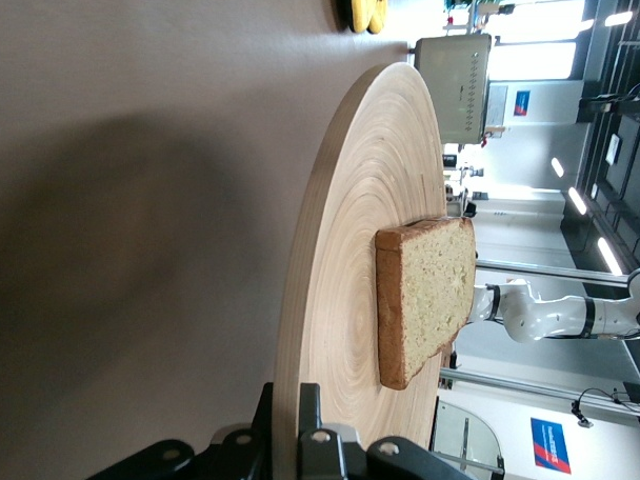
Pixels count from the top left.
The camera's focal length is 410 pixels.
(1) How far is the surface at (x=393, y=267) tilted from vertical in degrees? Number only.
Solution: 2
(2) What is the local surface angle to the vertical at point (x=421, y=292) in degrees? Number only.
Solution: 70
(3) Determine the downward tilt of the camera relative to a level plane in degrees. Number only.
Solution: 19
